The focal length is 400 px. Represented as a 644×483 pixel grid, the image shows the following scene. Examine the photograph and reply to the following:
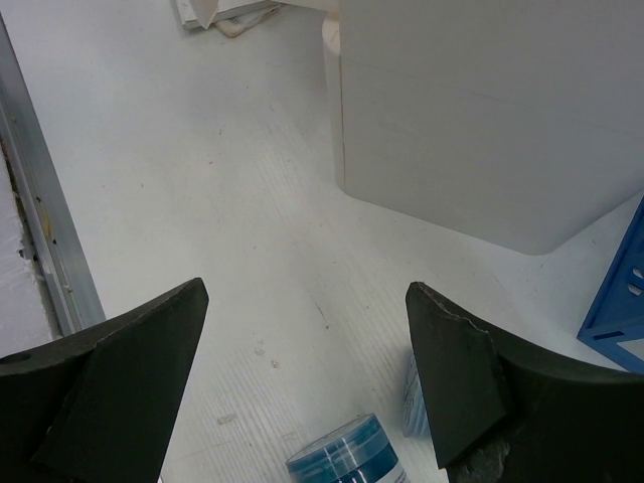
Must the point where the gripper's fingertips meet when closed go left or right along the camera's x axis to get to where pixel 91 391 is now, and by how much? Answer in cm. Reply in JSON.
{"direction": "left", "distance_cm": 3.9}

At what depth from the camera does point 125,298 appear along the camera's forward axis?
32.3cm

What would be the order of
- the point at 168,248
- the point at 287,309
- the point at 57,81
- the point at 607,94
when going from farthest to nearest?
the point at 57,81, the point at 168,248, the point at 287,309, the point at 607,94

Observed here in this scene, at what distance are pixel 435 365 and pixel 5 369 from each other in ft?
0.330

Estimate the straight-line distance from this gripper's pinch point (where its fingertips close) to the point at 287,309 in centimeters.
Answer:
16.5

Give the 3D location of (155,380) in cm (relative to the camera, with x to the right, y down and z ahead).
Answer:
(-4.5, 3.6, 10.5)

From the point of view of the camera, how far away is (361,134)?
25.2cm

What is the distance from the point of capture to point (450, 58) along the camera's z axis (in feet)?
0.584

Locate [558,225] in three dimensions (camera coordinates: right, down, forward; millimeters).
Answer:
(156, -14, 257)

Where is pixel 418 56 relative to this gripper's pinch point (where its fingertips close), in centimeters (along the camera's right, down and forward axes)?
(5.1, -10.6, 3.4)

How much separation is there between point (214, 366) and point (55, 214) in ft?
0.697

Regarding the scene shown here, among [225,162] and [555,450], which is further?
[225,162]

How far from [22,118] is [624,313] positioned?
0.561 meters

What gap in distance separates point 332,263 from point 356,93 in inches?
5.59

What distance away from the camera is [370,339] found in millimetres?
298

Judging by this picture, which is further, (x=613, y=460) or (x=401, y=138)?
(x=401, y=138)

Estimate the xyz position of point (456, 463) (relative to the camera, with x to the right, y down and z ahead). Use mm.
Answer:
(34, 54, 98)

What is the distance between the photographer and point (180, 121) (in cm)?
38.1

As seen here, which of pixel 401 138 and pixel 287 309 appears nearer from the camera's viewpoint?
pixel 401 138

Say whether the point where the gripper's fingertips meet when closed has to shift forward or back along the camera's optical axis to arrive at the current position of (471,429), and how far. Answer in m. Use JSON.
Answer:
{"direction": "back", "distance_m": 0.061}

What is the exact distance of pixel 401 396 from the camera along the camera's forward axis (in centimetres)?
28.3

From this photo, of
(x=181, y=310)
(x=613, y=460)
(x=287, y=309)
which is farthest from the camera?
(x=287, y=309)

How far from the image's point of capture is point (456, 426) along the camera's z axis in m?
0.098

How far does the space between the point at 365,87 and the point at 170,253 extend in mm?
215

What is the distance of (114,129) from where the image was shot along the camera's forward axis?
38.4 centimetres

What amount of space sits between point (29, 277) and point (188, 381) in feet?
0.561

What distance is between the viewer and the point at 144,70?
0.407m
